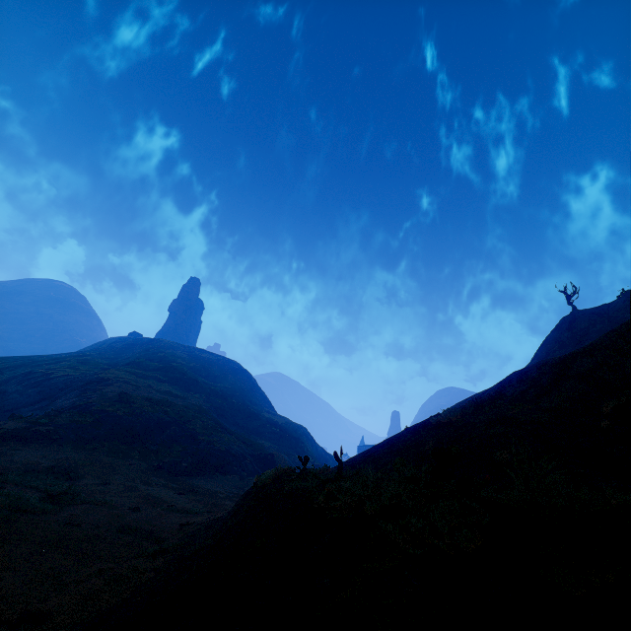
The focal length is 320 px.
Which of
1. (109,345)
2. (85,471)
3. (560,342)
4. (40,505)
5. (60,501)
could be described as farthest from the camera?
(109,345)

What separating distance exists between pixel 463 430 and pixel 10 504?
1374 centimetres

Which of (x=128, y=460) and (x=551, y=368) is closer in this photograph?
(x=551, y=368)

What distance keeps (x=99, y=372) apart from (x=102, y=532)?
44682 millimetres

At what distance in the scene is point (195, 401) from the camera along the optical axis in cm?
4953

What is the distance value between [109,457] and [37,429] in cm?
592

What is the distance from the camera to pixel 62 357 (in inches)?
2415

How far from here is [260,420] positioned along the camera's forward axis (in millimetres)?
59438

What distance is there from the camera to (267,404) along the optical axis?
7350 centimetres

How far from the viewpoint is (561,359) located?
1061 cm

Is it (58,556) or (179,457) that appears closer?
(58,556)

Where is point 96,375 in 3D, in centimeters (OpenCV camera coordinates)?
(-3009, 818, 4328)

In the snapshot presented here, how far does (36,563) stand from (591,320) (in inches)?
1506

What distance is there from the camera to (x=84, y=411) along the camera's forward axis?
28141mm

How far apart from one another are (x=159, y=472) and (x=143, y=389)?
21.1 meters

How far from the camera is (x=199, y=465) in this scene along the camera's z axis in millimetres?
28203

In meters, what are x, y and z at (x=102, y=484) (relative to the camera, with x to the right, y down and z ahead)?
(-11.30, 8.95, 16.70)

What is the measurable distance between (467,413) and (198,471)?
85.1ft

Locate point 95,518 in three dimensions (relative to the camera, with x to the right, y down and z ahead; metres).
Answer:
(-7.40, 6.81, 10.60)

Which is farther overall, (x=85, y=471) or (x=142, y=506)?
(x=85, y=471)

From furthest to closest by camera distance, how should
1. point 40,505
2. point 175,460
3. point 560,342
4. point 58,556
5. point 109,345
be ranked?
1. point 109,345
2. point 560,342
3. point 175,460
4. point 40,505
5. point 58,556

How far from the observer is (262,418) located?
6066 centimetres

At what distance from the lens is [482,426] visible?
720 centimetres
